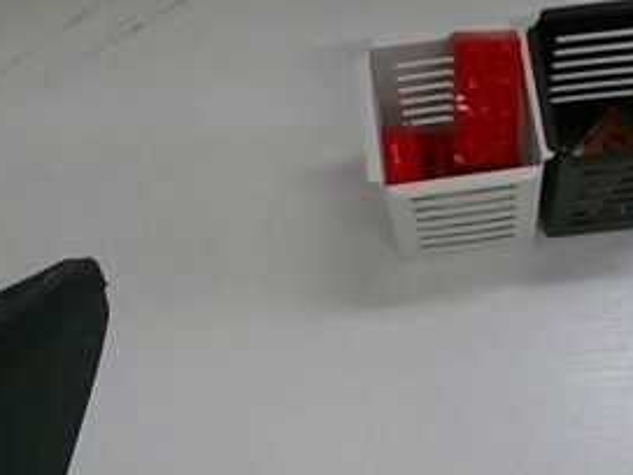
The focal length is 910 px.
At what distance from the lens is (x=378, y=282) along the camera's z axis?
510mm

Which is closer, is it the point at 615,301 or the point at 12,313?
the point at 12,313

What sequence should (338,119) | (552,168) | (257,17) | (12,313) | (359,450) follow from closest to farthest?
(12,313) → (552,168) → (359,450) → (338,119) → (257,17)

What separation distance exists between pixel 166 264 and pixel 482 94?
0.705 ft

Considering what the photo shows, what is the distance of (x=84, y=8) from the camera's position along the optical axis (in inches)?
24.19

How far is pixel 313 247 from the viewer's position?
52.4 cm

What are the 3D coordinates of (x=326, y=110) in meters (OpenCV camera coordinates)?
(0.007, -0.078, 0.556)

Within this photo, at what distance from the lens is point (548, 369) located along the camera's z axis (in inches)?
18.77

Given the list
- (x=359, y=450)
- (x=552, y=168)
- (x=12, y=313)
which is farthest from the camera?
(x=359, y=450)

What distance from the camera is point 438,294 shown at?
0.502 metres

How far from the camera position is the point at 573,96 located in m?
0.497

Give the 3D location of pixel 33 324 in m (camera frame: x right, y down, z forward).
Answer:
(-0.038, 0.012, 0.129)

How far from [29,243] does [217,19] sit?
18.2 centimetres

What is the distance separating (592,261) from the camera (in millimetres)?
493

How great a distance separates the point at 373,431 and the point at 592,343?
12.5 cm

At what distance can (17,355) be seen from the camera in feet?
0.406

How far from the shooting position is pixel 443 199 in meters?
0.430

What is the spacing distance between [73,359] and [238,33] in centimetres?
46.8

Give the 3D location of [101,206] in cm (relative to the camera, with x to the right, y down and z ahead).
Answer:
(-12.7, -1.9, 55.7)

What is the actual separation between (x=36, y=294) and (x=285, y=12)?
482mm

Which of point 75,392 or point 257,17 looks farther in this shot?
point 257,17

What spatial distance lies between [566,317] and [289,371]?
15.2 cm

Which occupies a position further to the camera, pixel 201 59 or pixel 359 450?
pixel 201 59
